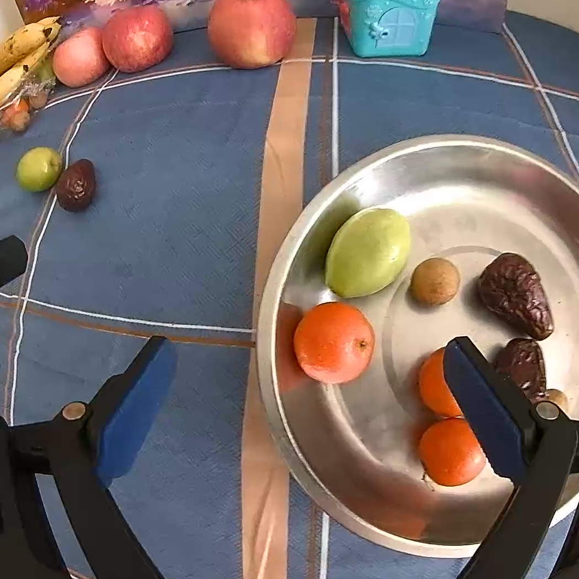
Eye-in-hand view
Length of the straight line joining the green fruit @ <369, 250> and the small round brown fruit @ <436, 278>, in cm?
3.8 cm

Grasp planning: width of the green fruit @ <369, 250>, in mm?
39 mm

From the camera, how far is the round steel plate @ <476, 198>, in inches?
7.5 in

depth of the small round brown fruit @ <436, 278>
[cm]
15.9 cm

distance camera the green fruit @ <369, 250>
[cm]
15.7 cm

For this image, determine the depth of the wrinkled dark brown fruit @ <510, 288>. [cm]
14.8 cm

